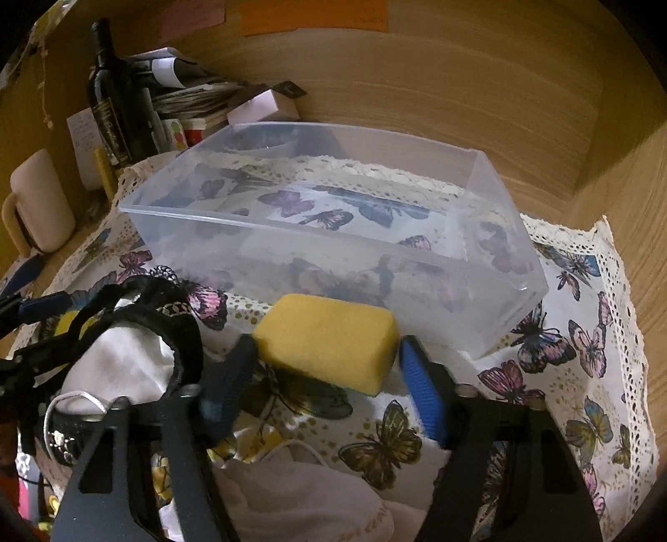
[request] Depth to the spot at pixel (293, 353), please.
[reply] Its depth is about 10.0 centimeters.
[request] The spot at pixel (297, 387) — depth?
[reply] 13.0 centimeters, roughly.
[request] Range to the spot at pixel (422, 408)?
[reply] It's roughly 7.7 centimeters from the lens.
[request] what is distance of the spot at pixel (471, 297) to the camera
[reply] Roughly 10.5 centimeters.
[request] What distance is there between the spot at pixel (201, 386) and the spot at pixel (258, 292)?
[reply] Looks like 8.9 centimeters.
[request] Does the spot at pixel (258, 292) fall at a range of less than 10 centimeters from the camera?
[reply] No
